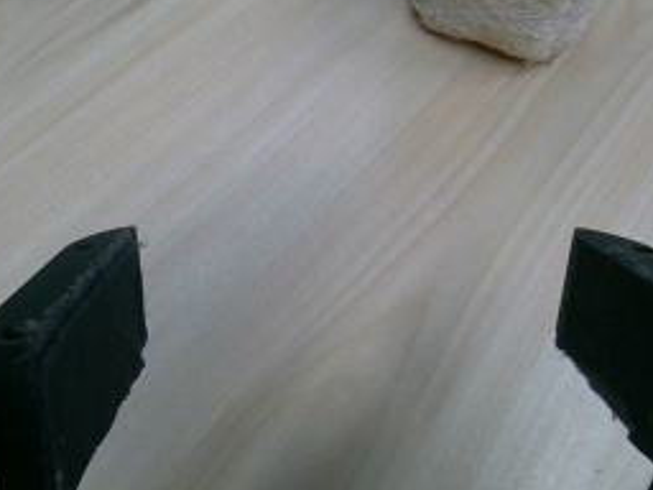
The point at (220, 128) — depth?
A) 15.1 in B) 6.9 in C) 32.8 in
B
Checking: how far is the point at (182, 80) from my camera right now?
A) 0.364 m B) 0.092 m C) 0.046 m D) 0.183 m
D
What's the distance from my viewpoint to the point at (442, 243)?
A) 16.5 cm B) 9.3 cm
A
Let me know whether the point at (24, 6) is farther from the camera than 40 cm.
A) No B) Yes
A
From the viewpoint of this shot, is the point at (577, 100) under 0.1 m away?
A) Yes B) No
B
